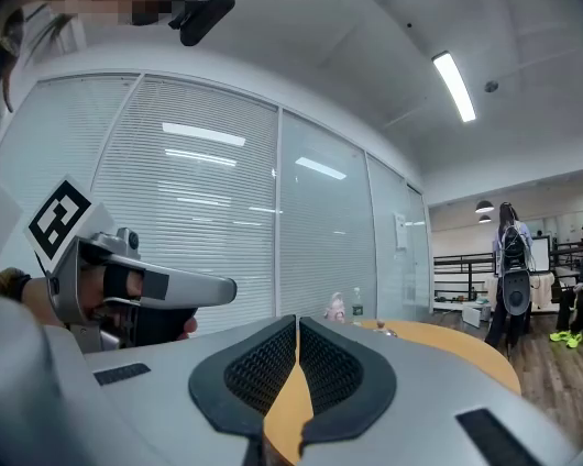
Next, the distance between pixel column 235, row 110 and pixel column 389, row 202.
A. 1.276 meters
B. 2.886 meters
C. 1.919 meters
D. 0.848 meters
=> C
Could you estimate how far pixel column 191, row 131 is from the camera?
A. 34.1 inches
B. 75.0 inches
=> A
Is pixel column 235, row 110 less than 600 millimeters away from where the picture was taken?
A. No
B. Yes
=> A
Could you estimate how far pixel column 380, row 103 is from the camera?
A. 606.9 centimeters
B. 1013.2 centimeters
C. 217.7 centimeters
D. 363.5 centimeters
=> C
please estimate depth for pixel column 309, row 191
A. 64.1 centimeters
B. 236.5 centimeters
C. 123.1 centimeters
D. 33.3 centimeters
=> C
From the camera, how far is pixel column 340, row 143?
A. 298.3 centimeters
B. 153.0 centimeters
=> B
